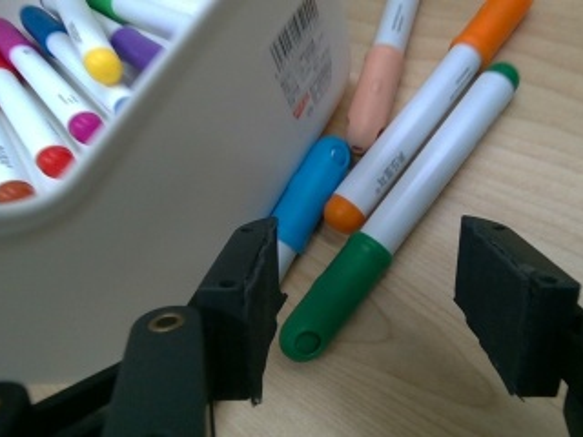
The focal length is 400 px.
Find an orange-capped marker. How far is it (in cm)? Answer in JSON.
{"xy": [365, 186], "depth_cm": 14.3}
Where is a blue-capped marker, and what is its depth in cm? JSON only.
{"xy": [319, 173], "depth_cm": 14.8}
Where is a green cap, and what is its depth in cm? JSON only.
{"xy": [341, 286], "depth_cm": 13.1}
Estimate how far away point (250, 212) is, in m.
0.134
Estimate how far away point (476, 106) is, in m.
0.147
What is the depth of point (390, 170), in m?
0.145
